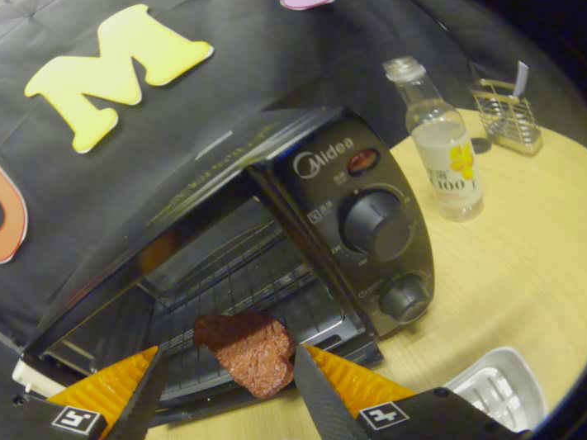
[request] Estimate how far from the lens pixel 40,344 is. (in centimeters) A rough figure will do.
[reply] approximately 12 centimeters
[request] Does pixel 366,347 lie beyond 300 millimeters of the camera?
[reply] no
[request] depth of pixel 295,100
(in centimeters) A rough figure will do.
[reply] approximately 45 centimeters
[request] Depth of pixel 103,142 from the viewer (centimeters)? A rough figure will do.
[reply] approximately 38 centimeters
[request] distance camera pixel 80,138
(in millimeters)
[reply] approximately 355 millimeters
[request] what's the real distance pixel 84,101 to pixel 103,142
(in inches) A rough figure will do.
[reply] approximately 4 inches
